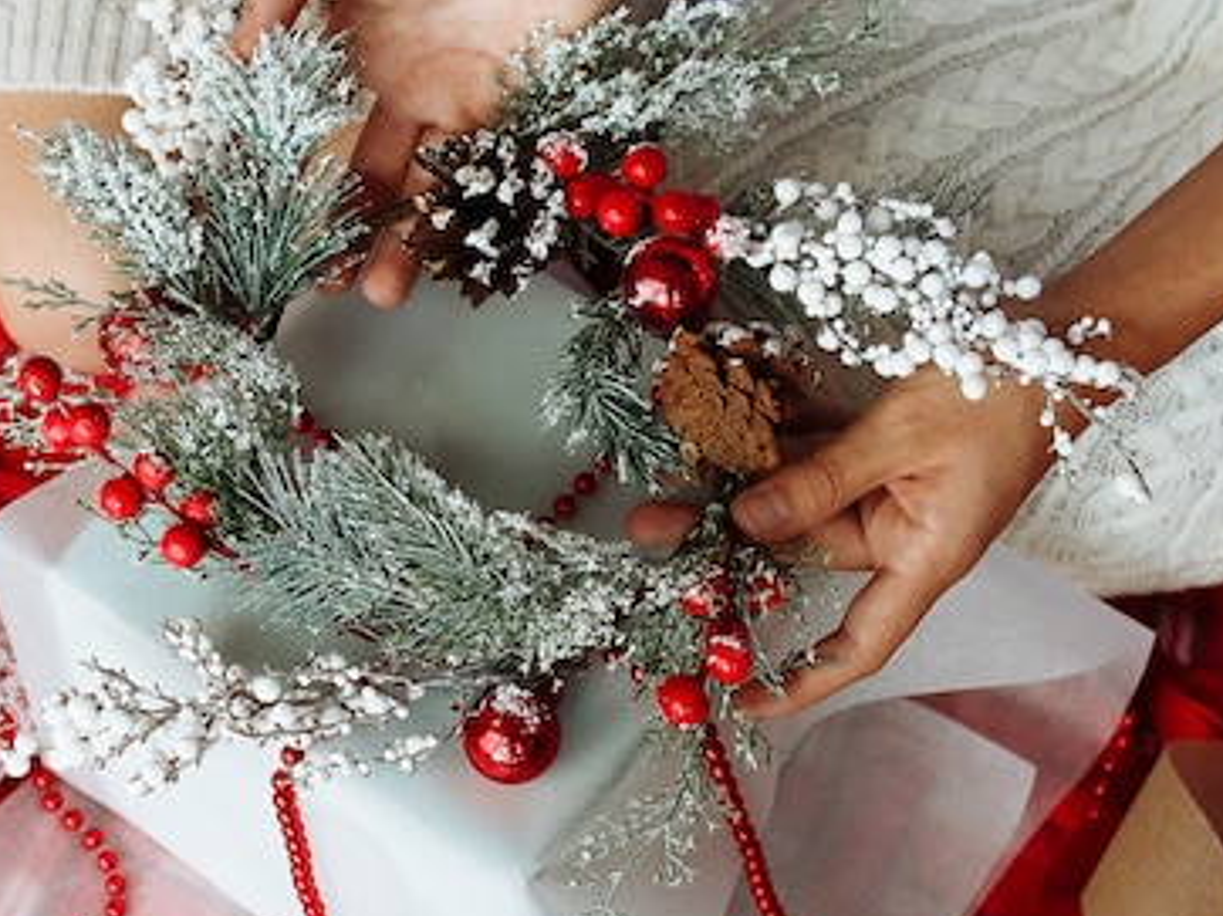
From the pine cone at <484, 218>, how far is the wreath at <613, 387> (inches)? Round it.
3 in
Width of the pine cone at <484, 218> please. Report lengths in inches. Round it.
2 in
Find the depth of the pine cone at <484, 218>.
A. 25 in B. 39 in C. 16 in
B. 39 in
